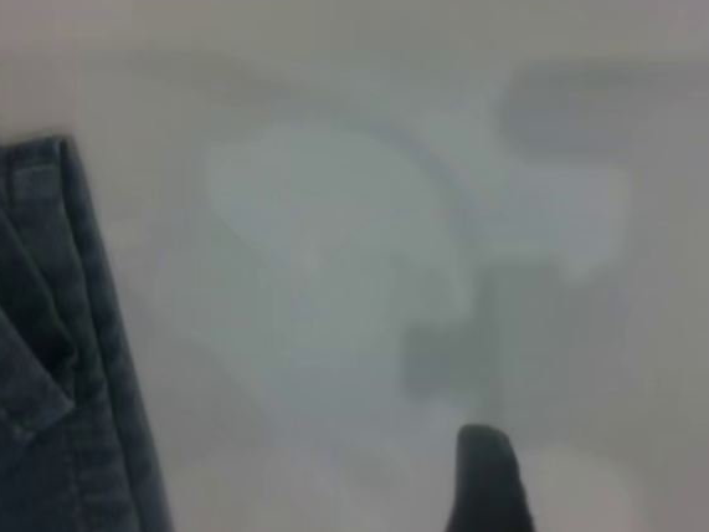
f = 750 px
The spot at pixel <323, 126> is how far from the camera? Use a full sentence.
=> The distance from the camera to the spot at pixel <323, 126> is 239 millimetres.
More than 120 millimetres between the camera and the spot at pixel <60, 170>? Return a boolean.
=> True
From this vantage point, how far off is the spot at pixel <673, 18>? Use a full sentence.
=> The distance between the lens and the spot at pixel <673, 18> is 231 millimetres.
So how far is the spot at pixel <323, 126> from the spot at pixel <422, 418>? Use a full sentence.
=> The spot at pixel <323, 126> and the spot at pixel <422, 418> sit about 99 millimetres from each other.
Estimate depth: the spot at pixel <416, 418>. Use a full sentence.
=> Relative to the camera, the spot at pixel <416, 418> sits at a depth of 243 millimetres.
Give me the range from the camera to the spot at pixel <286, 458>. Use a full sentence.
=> In camera coordinates, the spot at pixel <286, 458> has a depth of 247 millimetres.
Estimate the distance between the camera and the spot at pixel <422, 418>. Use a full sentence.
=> The camera's distance to the spot at pixel <422, 418> comes out to 243 millimetres.
